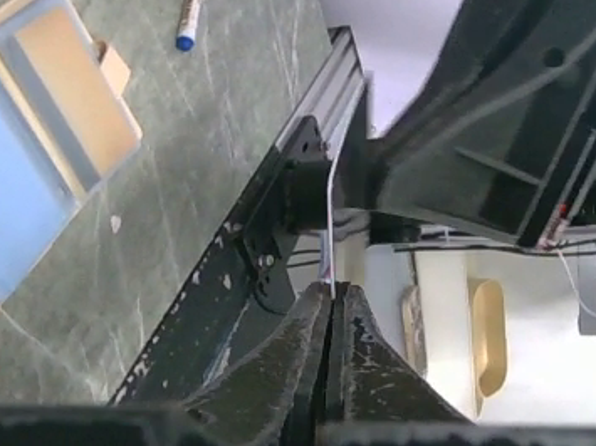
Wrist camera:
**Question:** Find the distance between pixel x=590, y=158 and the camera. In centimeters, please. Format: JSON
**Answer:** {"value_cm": 22.9}

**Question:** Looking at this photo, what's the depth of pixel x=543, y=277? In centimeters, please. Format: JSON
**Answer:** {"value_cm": 100.0}

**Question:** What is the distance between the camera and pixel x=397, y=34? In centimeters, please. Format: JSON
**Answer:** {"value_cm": 78.1}

